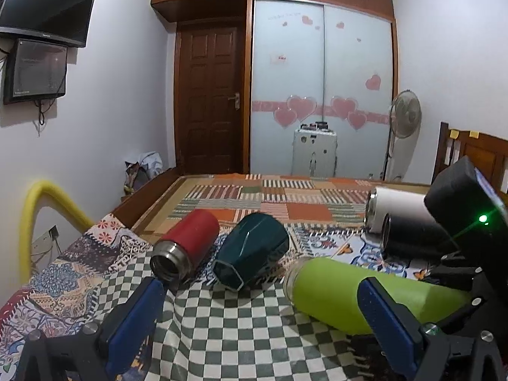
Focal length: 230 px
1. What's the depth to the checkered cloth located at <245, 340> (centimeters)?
19.7 centimeters.
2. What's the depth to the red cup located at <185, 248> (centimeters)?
26.2 centimeters.
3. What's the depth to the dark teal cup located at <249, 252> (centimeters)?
24.9 centimeters.
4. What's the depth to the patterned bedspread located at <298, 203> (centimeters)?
104.2 centimeters.
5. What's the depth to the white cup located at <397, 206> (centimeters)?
34.6 centimeters.
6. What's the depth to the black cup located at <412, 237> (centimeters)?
29.2 centimeters.
